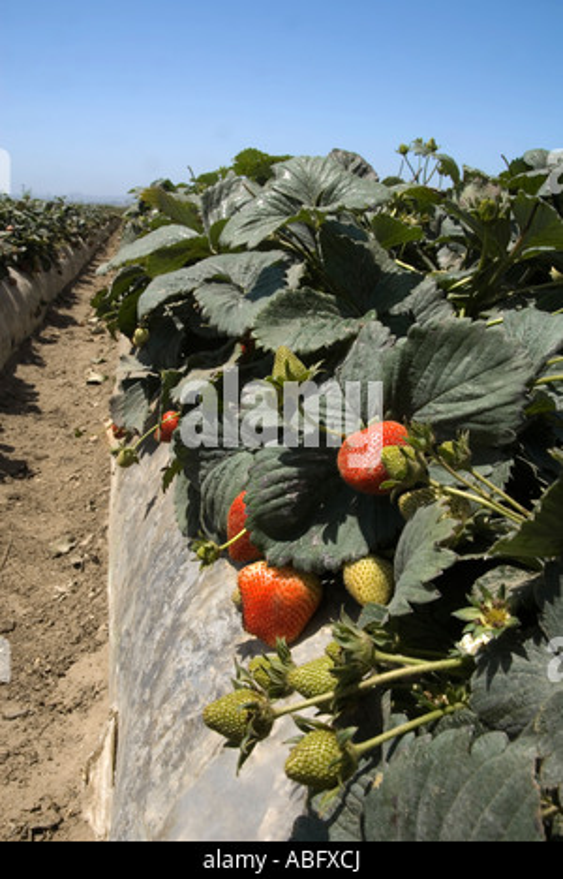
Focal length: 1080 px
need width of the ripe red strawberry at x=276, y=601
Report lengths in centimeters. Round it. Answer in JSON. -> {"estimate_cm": 4}
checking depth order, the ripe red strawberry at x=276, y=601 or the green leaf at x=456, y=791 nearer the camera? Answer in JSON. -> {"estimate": "green leaf"}
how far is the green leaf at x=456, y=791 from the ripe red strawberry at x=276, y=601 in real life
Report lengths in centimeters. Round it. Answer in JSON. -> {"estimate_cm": 16}
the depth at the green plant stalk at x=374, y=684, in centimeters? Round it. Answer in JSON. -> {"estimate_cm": 43}
